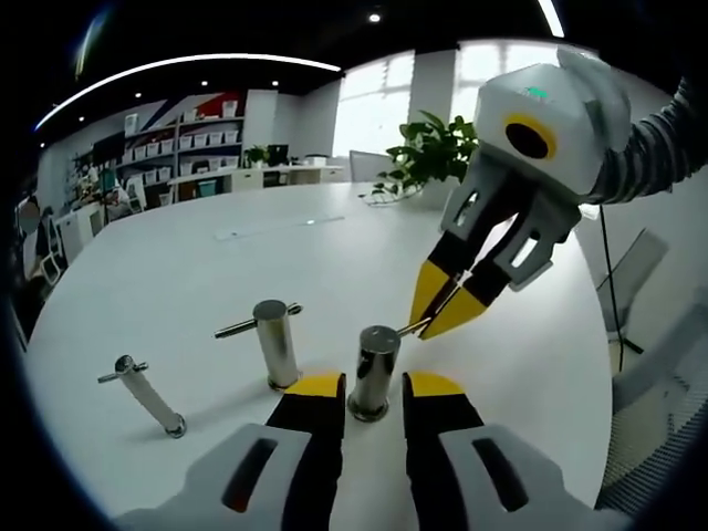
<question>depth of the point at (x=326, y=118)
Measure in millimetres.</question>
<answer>Around 4003 mm</answer>
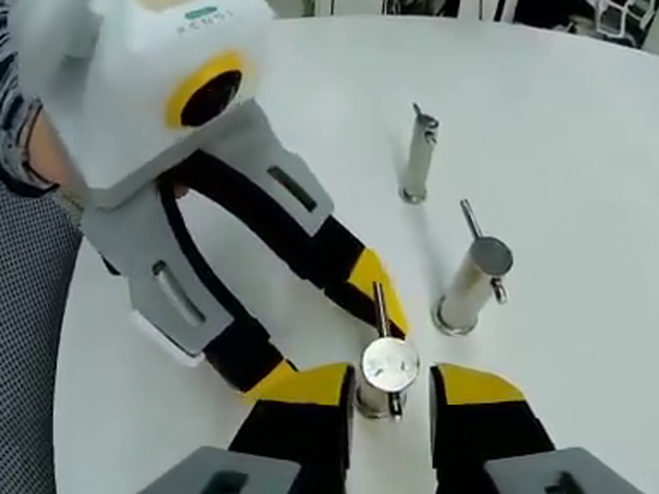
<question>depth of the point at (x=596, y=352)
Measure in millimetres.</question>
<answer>Around 166 mm</answer>
